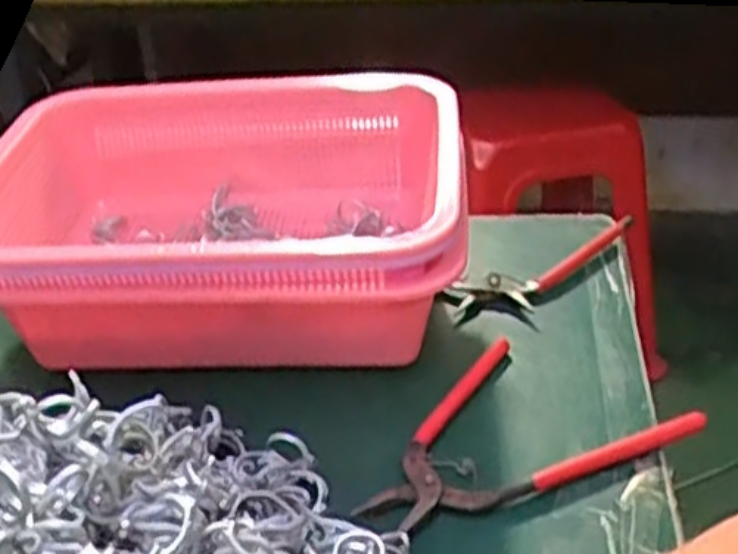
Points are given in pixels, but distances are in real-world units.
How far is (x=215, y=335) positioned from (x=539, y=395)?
0.167m

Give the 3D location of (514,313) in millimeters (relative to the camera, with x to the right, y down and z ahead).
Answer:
(83, 21, 551)

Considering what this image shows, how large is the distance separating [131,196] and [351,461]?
0.789ft

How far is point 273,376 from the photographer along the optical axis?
50.8 centimetres

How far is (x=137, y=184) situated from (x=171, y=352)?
5.97 inches

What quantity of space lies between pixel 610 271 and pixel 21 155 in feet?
1.137

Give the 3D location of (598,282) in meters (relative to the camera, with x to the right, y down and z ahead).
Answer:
(0.136, 0.003, 0.572)

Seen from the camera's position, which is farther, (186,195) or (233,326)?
(186,195)

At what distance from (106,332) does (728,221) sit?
5.134ft

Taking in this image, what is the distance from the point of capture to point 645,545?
39.8 cm

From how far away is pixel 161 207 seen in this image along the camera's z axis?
62.4 cm

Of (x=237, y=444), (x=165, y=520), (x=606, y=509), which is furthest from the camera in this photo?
(x=237, y=444)

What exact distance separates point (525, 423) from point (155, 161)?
29.5 centimetres

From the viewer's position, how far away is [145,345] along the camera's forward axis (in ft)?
1.668

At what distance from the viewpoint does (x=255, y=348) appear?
0.504 metres

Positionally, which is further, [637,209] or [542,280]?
[637,209]

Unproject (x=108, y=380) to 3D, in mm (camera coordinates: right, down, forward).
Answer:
(-142, 56, 523)

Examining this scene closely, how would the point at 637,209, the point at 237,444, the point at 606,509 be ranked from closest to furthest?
the point at 606,509 → the point at 237,444 → the point at 637,209

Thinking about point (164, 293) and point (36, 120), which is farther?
point (36, 120)

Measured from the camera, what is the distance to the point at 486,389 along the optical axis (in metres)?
0.492

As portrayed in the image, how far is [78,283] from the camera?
47.1cm

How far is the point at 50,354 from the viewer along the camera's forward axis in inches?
20.44

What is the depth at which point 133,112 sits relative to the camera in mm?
604
